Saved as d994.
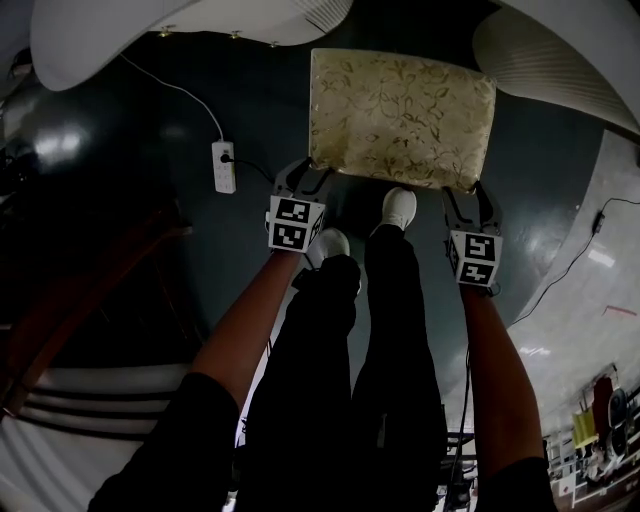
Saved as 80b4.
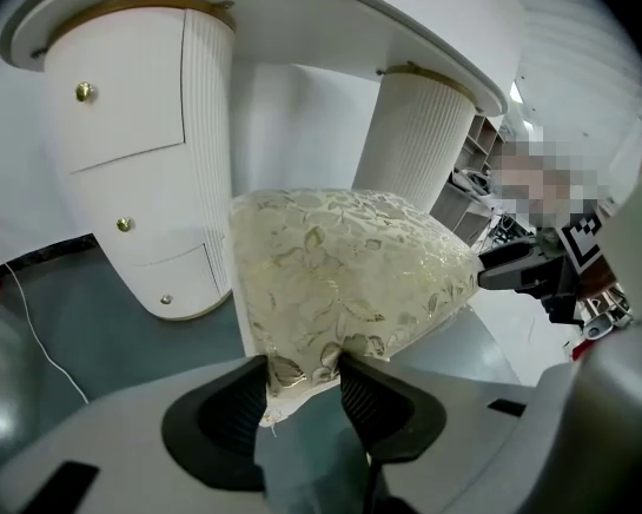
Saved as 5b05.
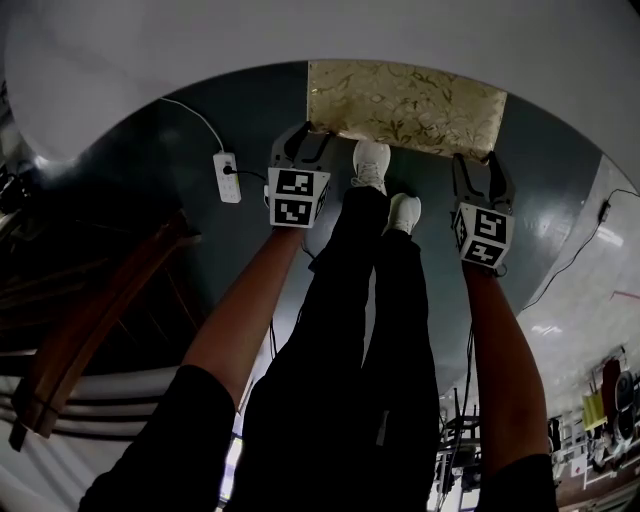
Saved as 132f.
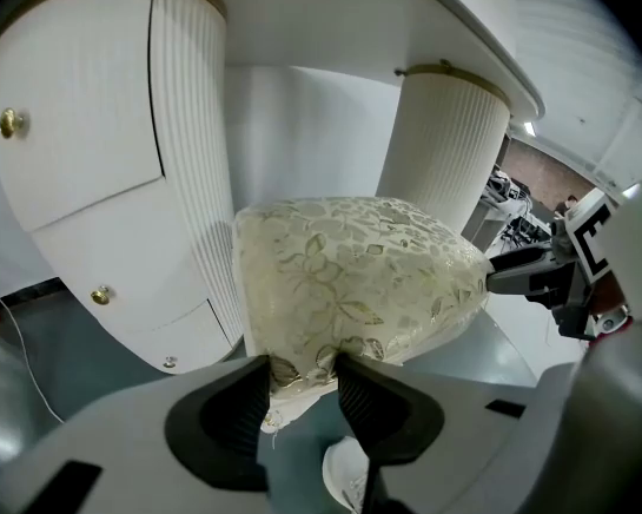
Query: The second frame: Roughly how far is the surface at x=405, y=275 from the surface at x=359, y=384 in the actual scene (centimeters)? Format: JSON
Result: {"estimate_cm": 8.2}
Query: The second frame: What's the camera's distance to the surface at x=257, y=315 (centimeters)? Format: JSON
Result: {"estimate_cm": 9.5}
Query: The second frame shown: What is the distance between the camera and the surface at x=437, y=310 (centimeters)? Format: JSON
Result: {"estimate_cm": 11.4}
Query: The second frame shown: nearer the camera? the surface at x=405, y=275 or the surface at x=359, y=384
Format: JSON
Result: {"estimate": "surface at x=359, y=384"}
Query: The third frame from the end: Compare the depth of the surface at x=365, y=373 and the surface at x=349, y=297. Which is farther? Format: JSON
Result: {"estimate": "surface at x=349, y=297"}
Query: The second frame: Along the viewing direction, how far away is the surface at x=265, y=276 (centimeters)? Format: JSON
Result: {"estimate_cm": 10.8}
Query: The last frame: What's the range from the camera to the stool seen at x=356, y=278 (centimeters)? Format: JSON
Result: {"estimate_cm": 11.8}
